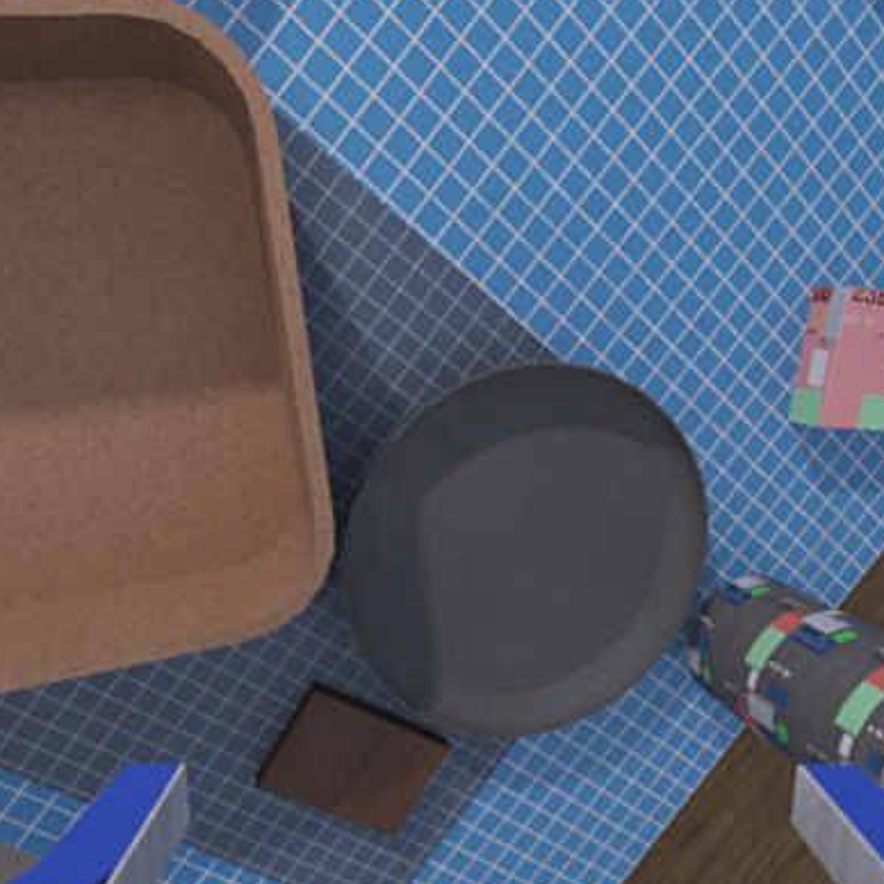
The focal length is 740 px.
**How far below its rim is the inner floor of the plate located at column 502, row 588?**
16mm

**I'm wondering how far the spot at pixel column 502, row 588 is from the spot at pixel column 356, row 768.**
99mm

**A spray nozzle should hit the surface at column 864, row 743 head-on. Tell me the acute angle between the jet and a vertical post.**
90°

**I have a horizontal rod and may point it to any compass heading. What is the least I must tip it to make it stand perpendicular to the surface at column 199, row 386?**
90°

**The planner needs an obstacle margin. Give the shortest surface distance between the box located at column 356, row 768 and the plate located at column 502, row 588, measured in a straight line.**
13mm

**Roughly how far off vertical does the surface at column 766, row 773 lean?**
0°

